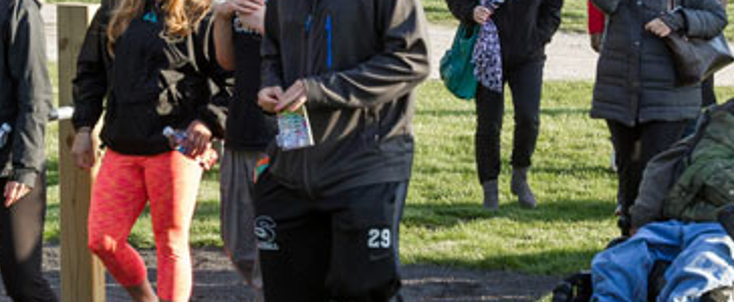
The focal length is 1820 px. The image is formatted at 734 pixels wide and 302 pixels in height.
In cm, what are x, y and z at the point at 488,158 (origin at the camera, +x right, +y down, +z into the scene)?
(74, 4, 1105)

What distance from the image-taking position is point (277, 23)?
20.6 feet

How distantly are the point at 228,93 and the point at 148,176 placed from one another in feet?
1.50

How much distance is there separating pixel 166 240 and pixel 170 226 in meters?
0.07

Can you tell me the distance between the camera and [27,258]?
6586mm

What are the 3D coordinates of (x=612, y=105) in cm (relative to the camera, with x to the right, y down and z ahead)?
(121, -22, 893)

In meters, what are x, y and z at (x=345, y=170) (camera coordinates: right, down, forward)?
(-0.07, 0.06, 6.04)

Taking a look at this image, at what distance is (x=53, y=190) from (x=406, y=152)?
234 inches

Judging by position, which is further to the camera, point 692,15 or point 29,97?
point 692,15

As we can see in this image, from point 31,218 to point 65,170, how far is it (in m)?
1.34

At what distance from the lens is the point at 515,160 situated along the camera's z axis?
36.7 feet

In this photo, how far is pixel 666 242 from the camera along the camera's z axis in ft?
20.1

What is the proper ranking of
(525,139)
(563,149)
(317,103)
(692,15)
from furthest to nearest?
(563,149) > (525,139) > (692,15) > (317,103)

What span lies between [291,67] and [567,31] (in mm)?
15602

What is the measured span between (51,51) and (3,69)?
1257 cm

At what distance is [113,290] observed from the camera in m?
9.13

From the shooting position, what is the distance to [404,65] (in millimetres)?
6010

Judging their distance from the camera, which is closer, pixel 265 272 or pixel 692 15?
pixel 265 272

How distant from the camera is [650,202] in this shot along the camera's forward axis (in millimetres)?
6422

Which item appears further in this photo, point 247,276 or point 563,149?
point 563,149

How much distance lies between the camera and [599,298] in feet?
19.7

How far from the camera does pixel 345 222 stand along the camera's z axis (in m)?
6.05

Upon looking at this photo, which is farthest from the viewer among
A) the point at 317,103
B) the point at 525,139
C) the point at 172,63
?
the point at 525,139
